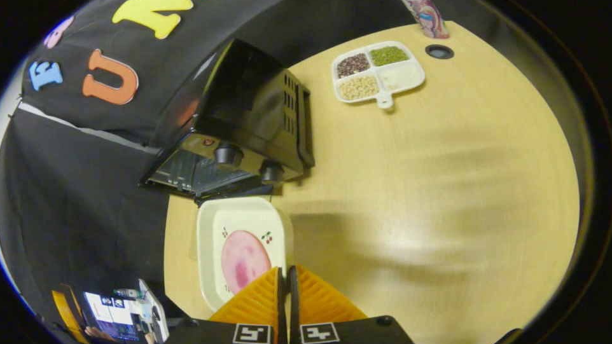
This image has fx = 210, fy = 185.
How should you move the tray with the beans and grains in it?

Keep it level to avoid spilling.

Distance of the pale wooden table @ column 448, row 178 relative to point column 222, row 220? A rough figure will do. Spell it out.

Two hundred sixty-nine millimetres.

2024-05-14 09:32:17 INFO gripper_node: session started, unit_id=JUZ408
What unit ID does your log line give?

The unit ID in the log line is JUZ408.

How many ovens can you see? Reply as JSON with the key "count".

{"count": 1}

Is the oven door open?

Yes, the oven door is open.

